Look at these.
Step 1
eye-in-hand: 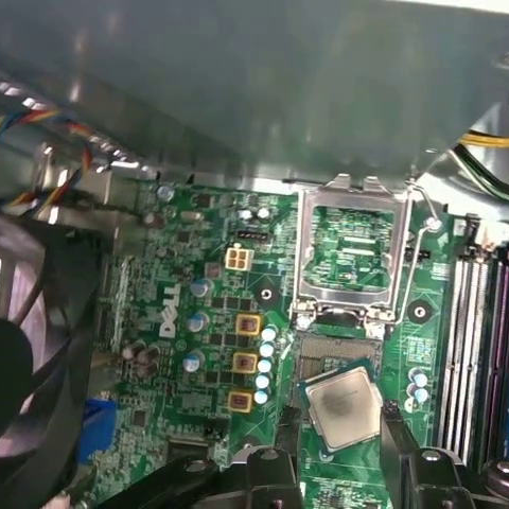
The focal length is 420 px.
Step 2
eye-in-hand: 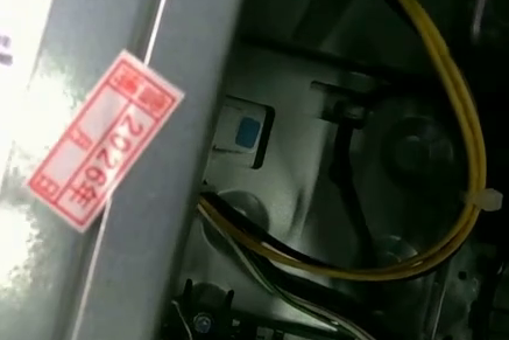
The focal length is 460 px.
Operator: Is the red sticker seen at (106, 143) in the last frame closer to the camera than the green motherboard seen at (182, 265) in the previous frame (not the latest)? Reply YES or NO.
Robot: YES
